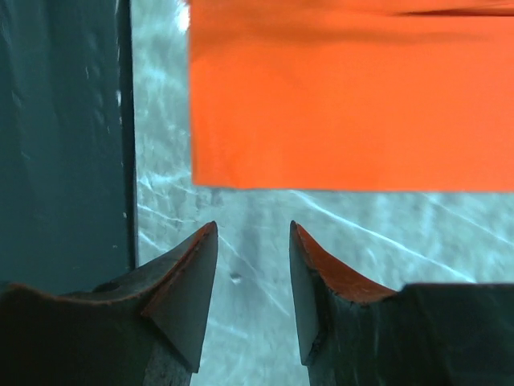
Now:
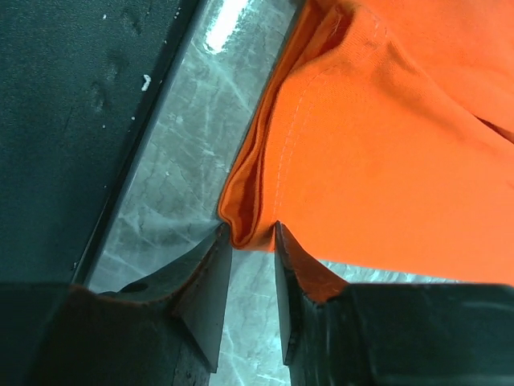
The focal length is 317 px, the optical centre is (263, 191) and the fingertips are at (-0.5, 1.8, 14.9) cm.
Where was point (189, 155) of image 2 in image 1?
[161, 132]
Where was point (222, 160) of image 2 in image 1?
[183, 129]
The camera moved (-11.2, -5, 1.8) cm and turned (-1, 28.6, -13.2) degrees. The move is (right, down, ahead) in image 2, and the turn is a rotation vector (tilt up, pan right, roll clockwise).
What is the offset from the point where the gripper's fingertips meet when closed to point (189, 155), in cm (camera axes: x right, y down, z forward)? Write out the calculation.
Same point in image 1: (161, 132)
Lens distortion: small
Corrected for the turn = (161, 132) rotated by (1, -28.6, 13.2) degrees = (-42, 51)
Parallax in x = -42 − 189 = -231 px
Pixels from centre = -42 − 263 = -305 px
Depth = (focal length × move right − pixels from centre × move ahead) / parallax = (317 × (-11.2) − (-305) × 1.8) / (-231) = (-3550.4 − (-549)) / (-231) = -3001.4 / (-231) = 13.0 cm
Right of the camera = (x − centre x) × depth / focal length = (189 − 263) × 13.0 / 317 = -3.0 cm
Down from the camera = (y − centre y) × depth / focal length = (155 − 191) × 13.0 / 317 = -1.5 cm
From the fingertips = (right, down, depth) − fingertips = (-3.0, -1.5, 13.0) − (-0.5, 1.8, 14.9) = (-2.5, -3.3, -1.9) cm
If I closed now, would that point be between the fingertips? no
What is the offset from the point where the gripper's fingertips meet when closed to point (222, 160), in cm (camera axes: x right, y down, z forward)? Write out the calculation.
Same point in image 1: (183, 129)
Lens distortion: small
Corrected for the turn = (183, 129) rotated by (1, -28.6, 13.2) degrees = (-4, 60)
Parallax in x = -4 − 222 = -226 px
Pixels from centre = -4 − 263 = -267 px
Depth = (focal length × move right − pixels from centre × move ahead) / parallax = (317 × (-11.2) − (-267) × 1.8) / (-226) = (-3550.4 − (-480.6)) / (-226) = -3069.8 / (-226) = 13.6 cm
Right of the camera = (x − centre x) × depth / focal length = (222 − 263) × 13.6 / 317 = -1.8 cm
Down from the camera = (y − centre y) × depth / focal length = (160 − 191) × 13.6 / 317 = -1.3 cm
From the fingertips = (right, down, depth) − fingertips = (-1.8, -1.3, 13.6) − (-0.5, 1.8, 14.9) = (-1.3, -3.1, -1.3) cm
If I closed now, would that point be between the fingertips? no
